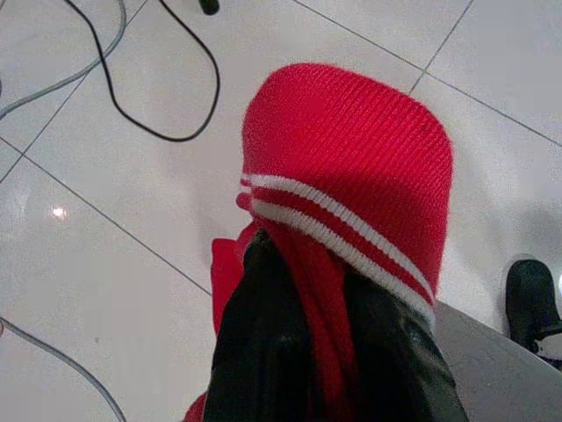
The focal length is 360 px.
Find the distance between the red knit garment seen at (351, 176) and the camera. Measure in millimeters. No need to be exact. Digits only.
Answer: 67
Estimate the real-world distance between the red knit garment seen at (351, 176) and the spot at pixel (291, 47). Measure in millimeters. No need to be exact. Digits only.
Answer: 714
What is the distance between the camera and the spot at pixel (248, 40) (millimeters)? No need to be exact. Digits only.
Answer: 711
camera to the spot at pixel (384, 22) distance pls
Measure in millimeters. No need to be exact. Digits only.
Answer: 697
The spot at pixel (80, 35) and the spot at pixel (248, 40): distance (millimeters)? No need to be exact. Digits only.
Answer: 357
From where this photo was taken, how far away is the spot at pixel (146, 153) (millimeters)? No need to be exact. Digits only.
Answer: 699
Which object, the spot at pixel (543, 268) or the spot at pixel (80, 35), has more distance to the camera?
Answer: spot at pixel (80, 35)
